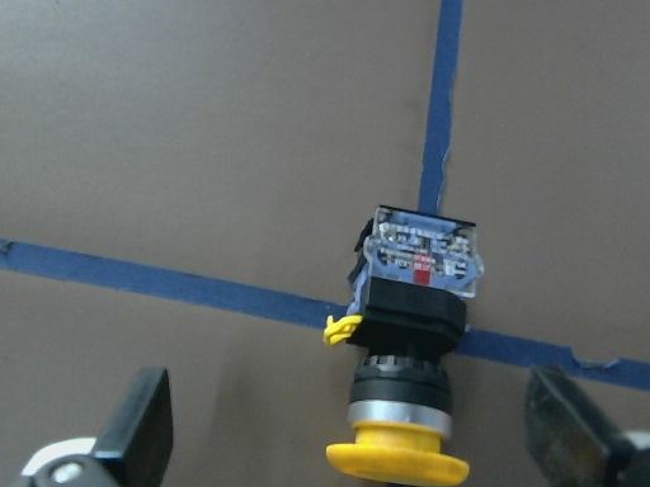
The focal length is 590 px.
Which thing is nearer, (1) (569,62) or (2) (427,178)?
(2) (427,178)

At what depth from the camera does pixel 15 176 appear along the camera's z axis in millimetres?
200

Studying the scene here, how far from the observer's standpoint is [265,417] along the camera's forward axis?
7.19 inches

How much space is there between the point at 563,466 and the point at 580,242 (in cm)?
11.7

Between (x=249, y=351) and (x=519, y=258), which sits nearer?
(x=249, y=351)

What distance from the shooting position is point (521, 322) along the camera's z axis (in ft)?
0.680

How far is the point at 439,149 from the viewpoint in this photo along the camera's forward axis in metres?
0.229

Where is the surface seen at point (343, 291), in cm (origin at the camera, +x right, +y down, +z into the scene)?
(0.6, 1.6, 20.2)

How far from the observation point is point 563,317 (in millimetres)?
210

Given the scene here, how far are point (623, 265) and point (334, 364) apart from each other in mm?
115

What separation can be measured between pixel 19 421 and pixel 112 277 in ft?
0.166

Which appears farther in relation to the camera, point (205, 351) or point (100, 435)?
point (205, 351)

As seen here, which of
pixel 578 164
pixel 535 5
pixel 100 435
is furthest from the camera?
pixel 535 5

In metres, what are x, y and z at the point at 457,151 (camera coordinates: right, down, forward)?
(0.051, -0.035, 0.229)

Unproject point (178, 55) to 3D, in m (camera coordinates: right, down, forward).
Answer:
(-0.057, -0.073, 0.227)

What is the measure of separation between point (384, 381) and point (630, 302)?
0.108 m

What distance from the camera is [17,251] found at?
19.0cm

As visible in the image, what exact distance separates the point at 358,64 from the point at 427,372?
130 mm

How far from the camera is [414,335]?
0.172m

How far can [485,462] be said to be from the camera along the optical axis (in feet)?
0.617

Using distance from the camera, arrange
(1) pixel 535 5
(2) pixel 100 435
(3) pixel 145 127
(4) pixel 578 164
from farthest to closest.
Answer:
1. (1) pixel 535 5
2. (4) pixel 578 164
3. (3) pixel 145 127
4. (2) pixel 100 435

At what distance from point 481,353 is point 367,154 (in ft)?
0.270

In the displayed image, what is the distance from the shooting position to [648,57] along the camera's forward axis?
262 millimetres
